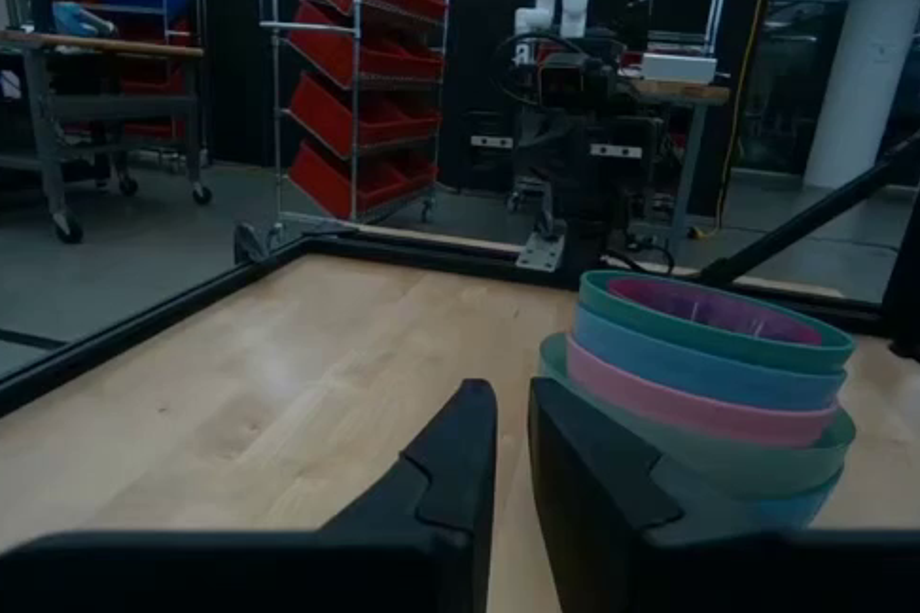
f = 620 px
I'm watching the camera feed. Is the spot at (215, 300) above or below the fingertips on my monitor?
above
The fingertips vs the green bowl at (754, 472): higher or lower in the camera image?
higher
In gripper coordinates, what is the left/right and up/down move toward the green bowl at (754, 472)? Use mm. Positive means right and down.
125, 116
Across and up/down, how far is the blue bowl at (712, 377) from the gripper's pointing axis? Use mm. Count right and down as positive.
105, 74
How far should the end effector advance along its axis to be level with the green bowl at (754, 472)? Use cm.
14.4
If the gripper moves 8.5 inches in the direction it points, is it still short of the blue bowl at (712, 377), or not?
nope
